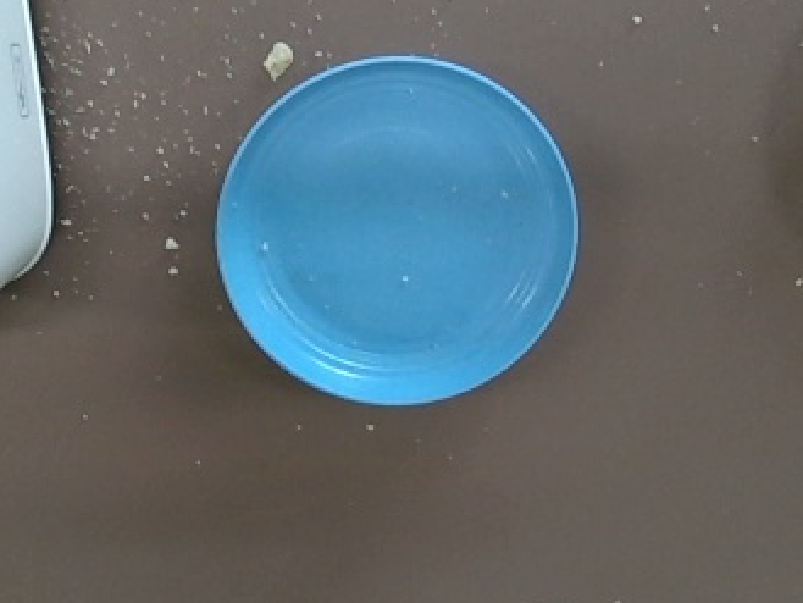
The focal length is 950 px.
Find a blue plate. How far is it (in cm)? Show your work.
Location: (399, 201)
Endpoints: (218, 230), (577, 230)
Span in the image = 577 - 218 = 359 px
True span ~ 19.7 cm
Distance = focal length * true span / span in the image = 950 * 19.7 / 359 = 52.1 cm
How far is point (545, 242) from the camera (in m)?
0.528
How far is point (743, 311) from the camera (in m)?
0.550
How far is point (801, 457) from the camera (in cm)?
57.7
